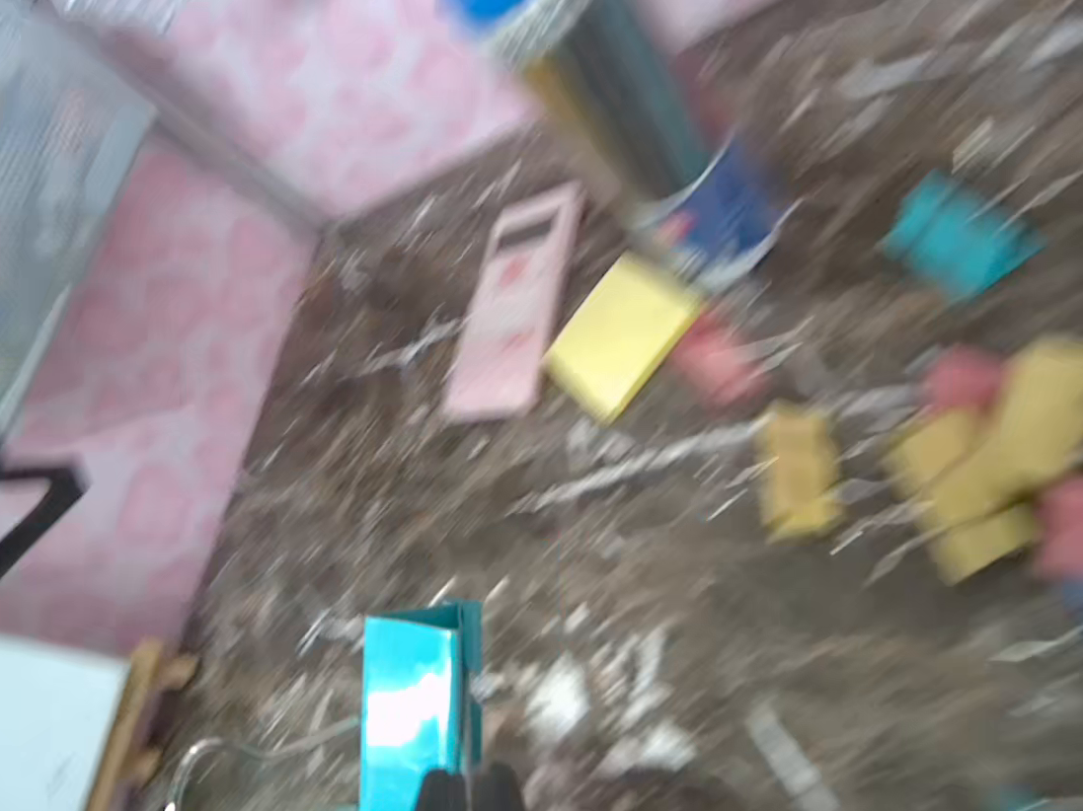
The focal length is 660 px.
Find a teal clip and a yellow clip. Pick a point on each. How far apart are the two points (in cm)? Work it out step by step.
Teal clip: pixel (953, 237), depth ≈ 28.4 cm
Yellow clip: pixel (802, 512), depth ≈ 29.1 cm
Difference in the image plane ≈ 12.7 cm
Depth difference = 29.1 - 28.4 = 0.7 cm
Distance = √(difference in the image plane² + depth difference²) = √(12.7² + 0.7²) = 12.7 cm
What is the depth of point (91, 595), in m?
0.667
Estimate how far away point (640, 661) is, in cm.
32.5
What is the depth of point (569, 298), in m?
0.460
